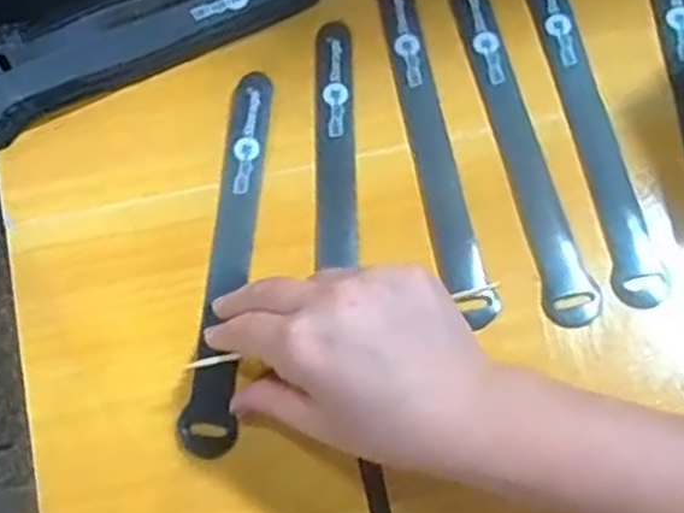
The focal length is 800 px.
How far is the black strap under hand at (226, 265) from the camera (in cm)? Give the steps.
Opposite edges: (243, 77), (204, 459)
True span ~ 19.3 cm
Span in pixels = sqrt((243 - 204)**2 + (459 - 77)**2) = 384 px
Depth = focal length * true span / span in pixels = 800 * 19.3 / 384 = 40.2 cm
